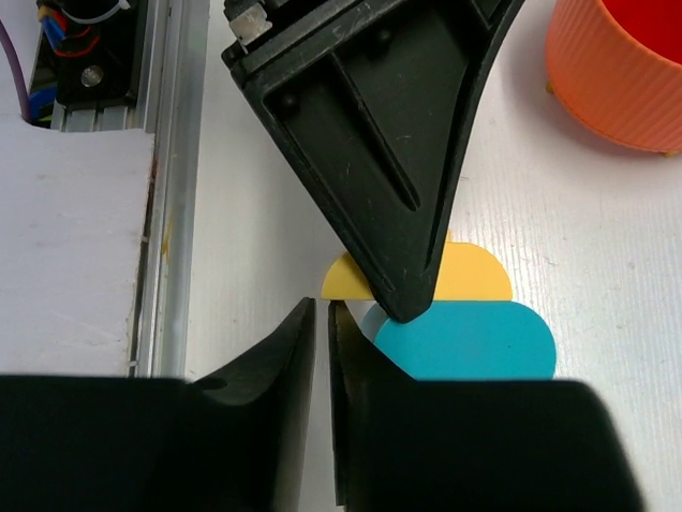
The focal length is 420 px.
depth at the point at (460, 88): 118 mm
the teal lego @ (469, 341) distance to camera: 152 mm
depth at the yellow lego @ (474, 275): 156 mm
lens-to-point at (389, 23) distance: 111 mm
estimated depth of the point at (572, 49): 246 mm
